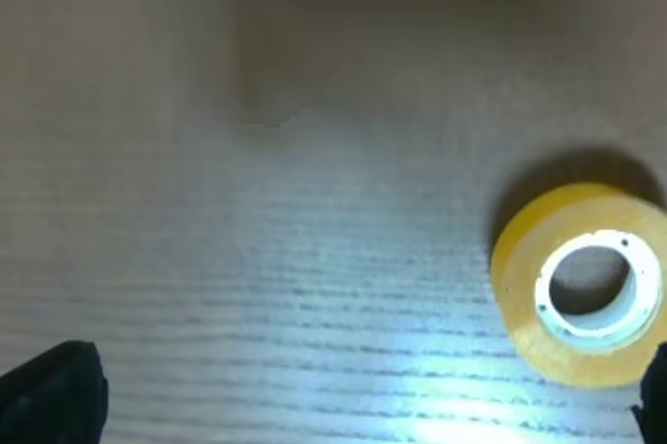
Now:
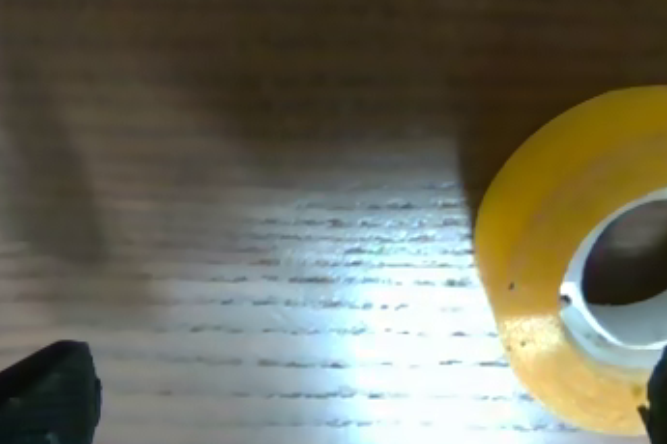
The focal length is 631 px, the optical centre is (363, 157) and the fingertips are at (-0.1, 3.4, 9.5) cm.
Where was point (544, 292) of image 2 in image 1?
[526, 294]
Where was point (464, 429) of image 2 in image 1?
[488, 401]
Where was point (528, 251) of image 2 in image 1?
[515, 270]
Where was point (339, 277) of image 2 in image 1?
[411, 295]
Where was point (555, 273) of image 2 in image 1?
[531, 281]
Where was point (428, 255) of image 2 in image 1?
[463, 282]
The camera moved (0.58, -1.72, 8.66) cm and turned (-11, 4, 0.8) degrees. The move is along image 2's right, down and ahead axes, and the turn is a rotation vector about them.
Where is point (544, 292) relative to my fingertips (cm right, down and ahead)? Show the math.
Match in image 1: (526, 294)
Lens distortion: small
Corrected for the turn = (526, 294) rotated by (11, -4, -0.8) degrees = (478, 168)
Parallax in y = 168 - 292 = -124 px
Pixels from centre = 168 - 157 = 11 px
Depth = (focal length * move down - pixels from centre * move ahead) / parallax = (631 * (-1.72) - 11 * 8.66) / (-124) = (-1085.32 - 95.26) / (-124) = -1180.58 / (-124) = 9.5 cm
Right of the camera = (x - centre x) * depth / focal length = (544 - 363) * 9.5 / 631 = 2.7 cm
Down from the camera = (y - centre y) * depth / focal length = (292 - 157) * 9.5 / 631 = 2.0 cm
From the fingertips = (right, down, depth) - fingertips = (2.7, 2.0, 9.5) - (-0.1, 3.4, 9.5) = (2.8, -1.4, 0.0) cm
Between the fingers? maybe
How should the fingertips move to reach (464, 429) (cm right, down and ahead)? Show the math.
Match in image 1: (488, 401)
Lens distortion: small
Corrected for the turn = (488, 401) rotated by (11, -4, -0.8) degrees = (440, 267)
Parallax in y = 267 - 429 = -162 px
Pixels from centre = 267 - 157 = 110 px
Depth = (focal length * move down - pixels from centre * move ahead) / parallax = (631 * (-1.72) - 110 * 8.66) / (-162) = (-1085.32 - 952.6) / (-162) = -2037.92 / (-162) = 12.6 cm
Right of the camera = (x - centre x) * depth / focal length = (464 - 363) * 12.6 / 631 = 2.0 cm
Down from the camera = (y - centre y) * depth / focal length = (429 - 157) * 12.6 / 631 = 5.4 cm
From the fingertips = (right, down, depth) - fingertips = (2.0, 5.4, 12.6) - (-0.1, 3.4, 9.5) = (2.1, 2.0, 3.1) cm
Between the fingers? no
